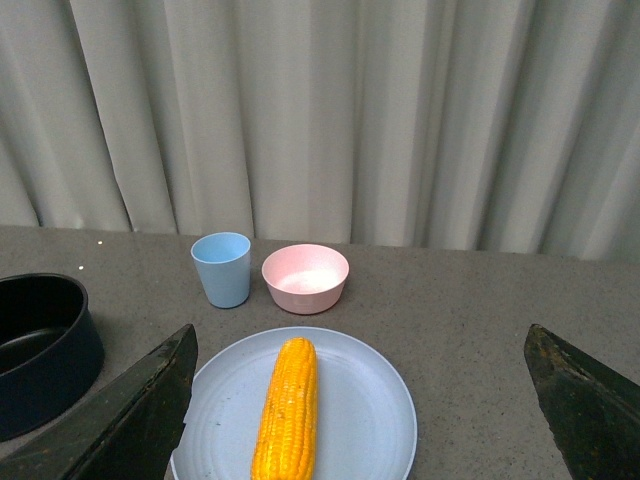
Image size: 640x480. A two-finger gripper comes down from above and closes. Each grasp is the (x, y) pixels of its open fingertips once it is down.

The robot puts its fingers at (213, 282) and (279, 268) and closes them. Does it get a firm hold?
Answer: No

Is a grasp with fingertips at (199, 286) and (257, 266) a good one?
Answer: Yes

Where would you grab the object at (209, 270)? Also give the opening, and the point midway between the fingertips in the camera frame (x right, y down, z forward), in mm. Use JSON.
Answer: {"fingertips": [[192, 284], [259, 270]], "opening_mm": 88, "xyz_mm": [-123, 43, 525]}

